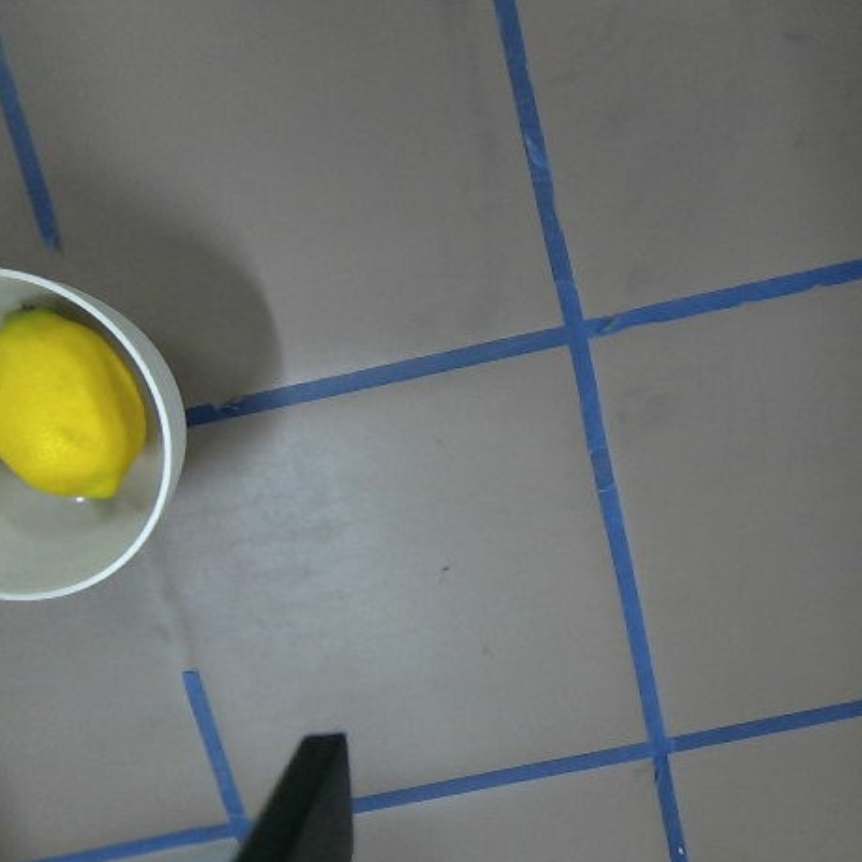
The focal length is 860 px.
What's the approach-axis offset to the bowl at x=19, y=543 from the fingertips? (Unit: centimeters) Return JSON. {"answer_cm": 26.4}
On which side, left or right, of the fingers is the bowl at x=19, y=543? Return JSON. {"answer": "left"}
